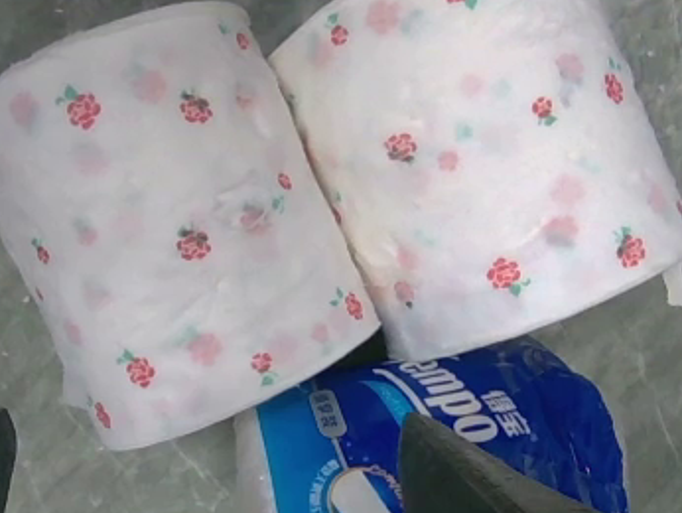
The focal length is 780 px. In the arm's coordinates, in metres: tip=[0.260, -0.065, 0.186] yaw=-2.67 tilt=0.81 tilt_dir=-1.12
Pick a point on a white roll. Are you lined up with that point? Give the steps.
White roll: pixel (476, 125)
Spot straight below the gripper: (237, 390)
Gap right in the picture ~ 0.068 m
Gap up in the picture ~ 0.075 m
Picture right, in the arm's axes = (cos(yaw), sin(yaw)) = (cos(-2.67), sin(-2.67)) = (-0.891, -0.454)
Picture up, in the arm's axes = (-sin(yaw), cos(yaw)) = (0.454, -0.891)
Move = gap right * picture right + gap up * picture up = 0.068 * (-0.891, -0.454) + 0.075 * (0.454, -0.891) = (-0.027, -0.098) m
Target = tip + move = (0.260, -0.065) + (-0.027, -0.098) = (0.233, -0.163) m
Length of the move = sqrt((-0.027)**2 + (-0.098)**2) = 0.102 m
Lined up (within 0.02 m)? 0.102 >= 0.02, so no
